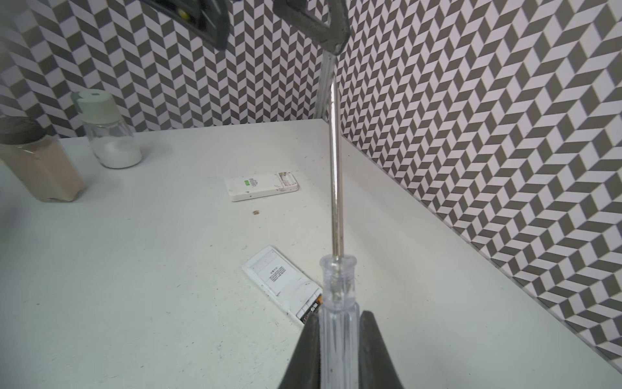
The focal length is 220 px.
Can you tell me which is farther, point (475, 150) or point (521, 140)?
point (475, 150)

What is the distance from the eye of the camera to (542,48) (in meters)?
0.345

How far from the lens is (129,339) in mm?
237

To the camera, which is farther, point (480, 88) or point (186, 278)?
point (480, 88)

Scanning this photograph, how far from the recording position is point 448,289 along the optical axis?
1.267 feet

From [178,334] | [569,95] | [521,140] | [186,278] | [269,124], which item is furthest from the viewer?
[269,124]

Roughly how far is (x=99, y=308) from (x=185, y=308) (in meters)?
0.088

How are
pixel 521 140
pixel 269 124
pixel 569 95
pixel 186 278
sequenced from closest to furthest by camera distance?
pixel 186 278
pixel 569 95
pixel 521 140
pixel 269 124

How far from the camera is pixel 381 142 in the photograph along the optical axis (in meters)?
0.625

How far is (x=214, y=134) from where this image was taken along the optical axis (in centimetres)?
57.3

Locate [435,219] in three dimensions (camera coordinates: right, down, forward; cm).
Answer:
(25.0, 3.3, 52.9)

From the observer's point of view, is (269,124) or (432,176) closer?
(432,176)

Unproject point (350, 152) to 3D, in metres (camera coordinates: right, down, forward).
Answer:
(0.059, -0.155, 0.678)

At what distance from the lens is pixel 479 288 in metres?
0.404

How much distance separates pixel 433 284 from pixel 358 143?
452 mm

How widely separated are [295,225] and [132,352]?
0.256 meters

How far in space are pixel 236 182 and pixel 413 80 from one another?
0.461 meters

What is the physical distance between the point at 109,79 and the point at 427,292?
0.761 m

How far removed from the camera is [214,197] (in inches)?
16.23

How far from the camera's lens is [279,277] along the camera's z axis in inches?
12.86

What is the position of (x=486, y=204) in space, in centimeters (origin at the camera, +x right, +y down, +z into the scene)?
(32.5, -0.2, 45.8)

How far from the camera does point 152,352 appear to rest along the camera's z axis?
234 mm

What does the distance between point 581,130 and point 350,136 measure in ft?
1.673
